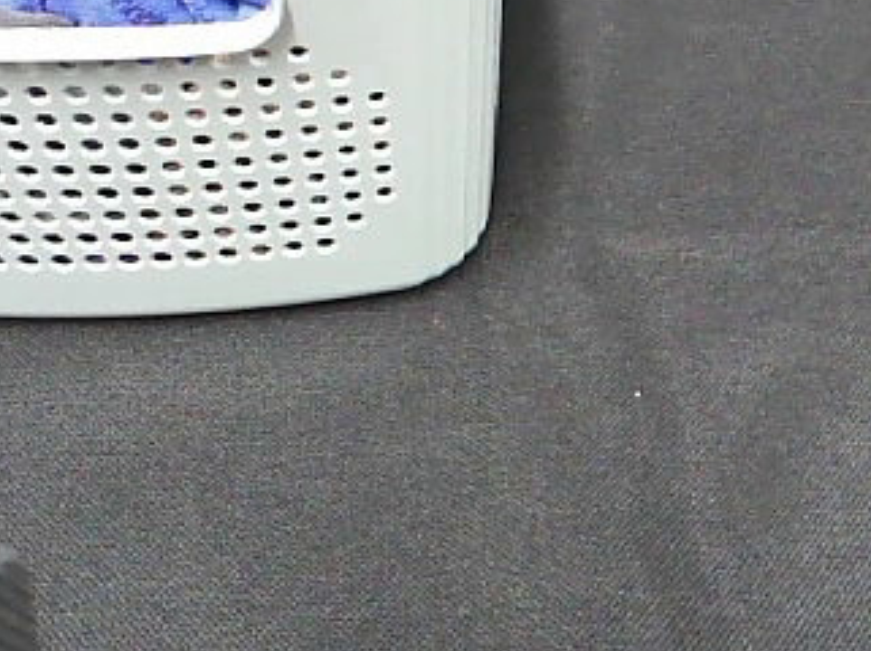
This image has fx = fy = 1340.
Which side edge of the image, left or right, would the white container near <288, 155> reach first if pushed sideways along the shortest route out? Left
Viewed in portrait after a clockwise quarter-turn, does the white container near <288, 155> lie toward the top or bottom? Top
